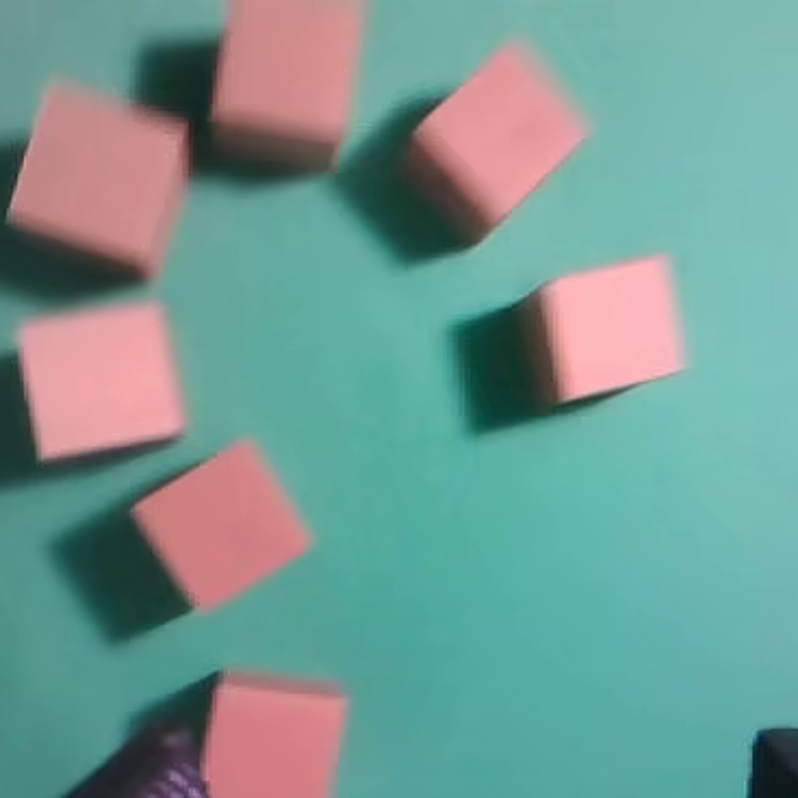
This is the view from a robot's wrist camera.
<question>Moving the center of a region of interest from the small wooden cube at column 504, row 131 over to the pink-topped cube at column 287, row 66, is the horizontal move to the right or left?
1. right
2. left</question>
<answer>2. left</answer>
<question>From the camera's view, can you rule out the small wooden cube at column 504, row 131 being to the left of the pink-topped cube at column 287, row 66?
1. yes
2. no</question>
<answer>1. yes</answer>
